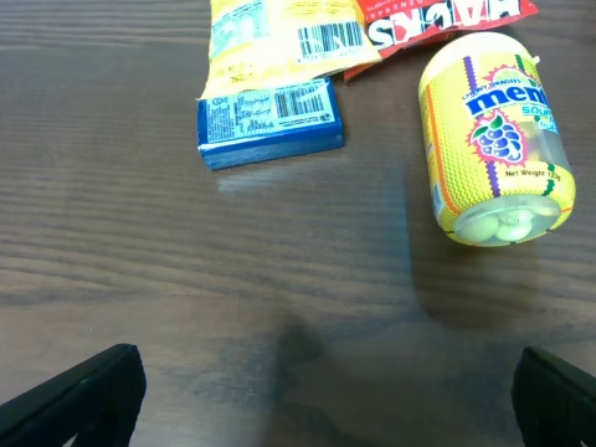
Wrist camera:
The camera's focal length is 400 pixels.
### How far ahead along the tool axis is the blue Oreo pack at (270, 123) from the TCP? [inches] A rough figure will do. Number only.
6

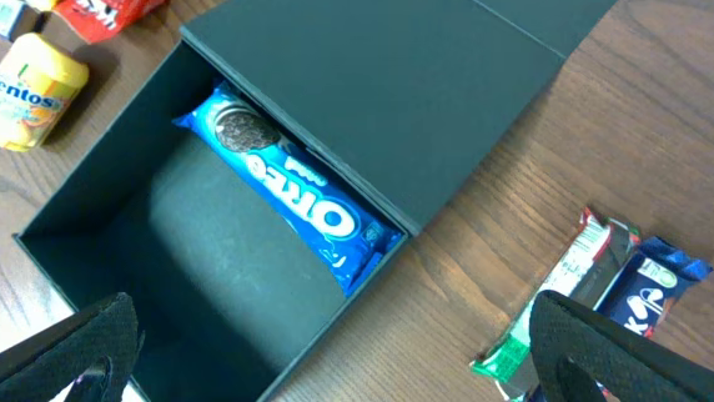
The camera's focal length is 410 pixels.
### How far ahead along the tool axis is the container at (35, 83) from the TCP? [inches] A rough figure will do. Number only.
10

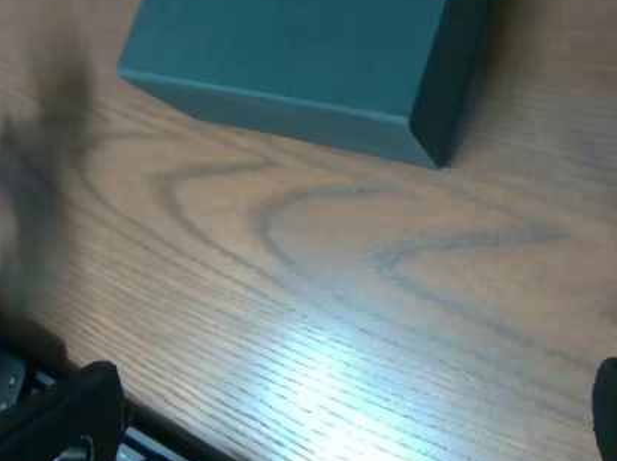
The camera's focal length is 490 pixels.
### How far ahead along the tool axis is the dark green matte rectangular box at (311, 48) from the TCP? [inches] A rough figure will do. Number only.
8

